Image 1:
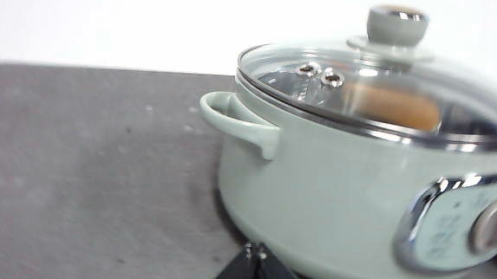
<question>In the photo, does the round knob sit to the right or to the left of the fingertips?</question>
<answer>Right</answer>
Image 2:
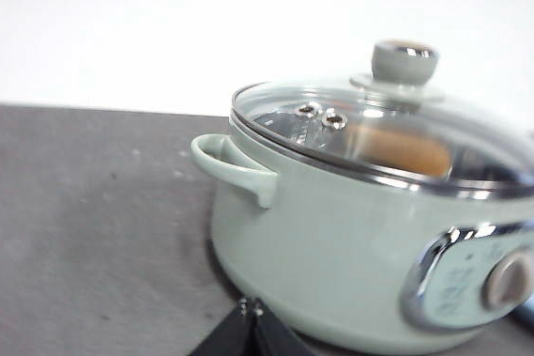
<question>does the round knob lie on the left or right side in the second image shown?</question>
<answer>Right</answer>
